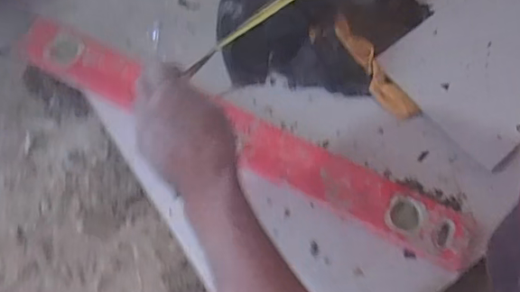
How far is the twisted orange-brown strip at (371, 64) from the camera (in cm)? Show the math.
Edges: (336, 20), (409, 119)
Real size ≈ 15.3 cm
Size in the image = √((409 − 336)² + (119 − 20)²) = 123 px
Focal length ≈ 520 px
Distance = focal length × real size ÷ size in the image = 520 × 15.3 ÷ 123 = 64.7 cm
